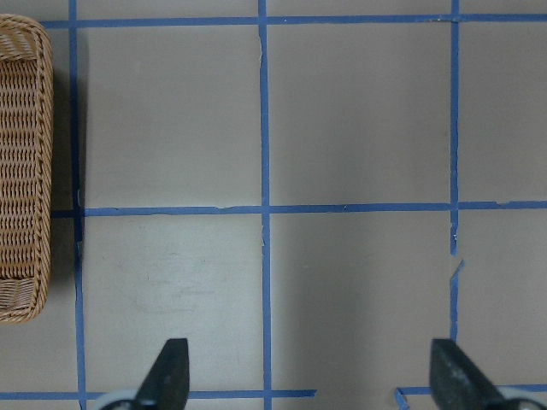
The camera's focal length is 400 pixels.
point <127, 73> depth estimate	50.2 centimeters.
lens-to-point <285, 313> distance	51.1 centimeters.
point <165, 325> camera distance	51.1 centimeters.
